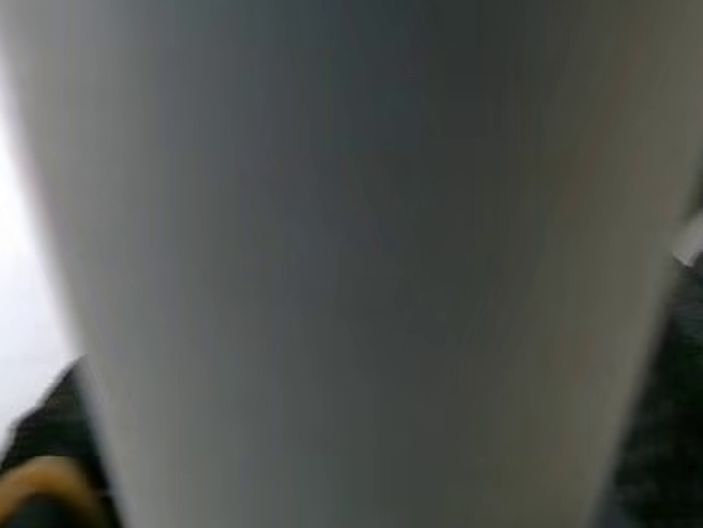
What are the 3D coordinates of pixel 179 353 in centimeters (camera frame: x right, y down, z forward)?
(-1.5, 0.8, 5.8)

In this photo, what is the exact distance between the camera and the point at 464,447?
0.06 meters

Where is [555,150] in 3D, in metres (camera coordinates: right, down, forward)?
(0.017, -0.009, 0.053)

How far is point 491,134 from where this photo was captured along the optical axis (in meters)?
0.05

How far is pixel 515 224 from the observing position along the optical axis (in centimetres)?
5.4

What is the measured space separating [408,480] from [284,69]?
4.1 centimetres

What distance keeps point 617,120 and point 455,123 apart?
0.043 feet

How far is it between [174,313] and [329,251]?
1.5 cm

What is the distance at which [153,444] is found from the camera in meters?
0.06

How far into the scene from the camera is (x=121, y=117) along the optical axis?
0.181 ft

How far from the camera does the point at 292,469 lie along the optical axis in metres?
0.06

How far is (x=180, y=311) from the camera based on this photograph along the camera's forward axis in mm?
57

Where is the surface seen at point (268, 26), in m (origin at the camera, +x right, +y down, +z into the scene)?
(-0.007, -0.019, 0.051)

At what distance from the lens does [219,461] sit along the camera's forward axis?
64mm

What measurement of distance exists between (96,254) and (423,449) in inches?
1.39

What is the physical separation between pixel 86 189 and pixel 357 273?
0.03 metres

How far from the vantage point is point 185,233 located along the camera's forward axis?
0.06m

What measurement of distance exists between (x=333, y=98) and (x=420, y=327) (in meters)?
0.02
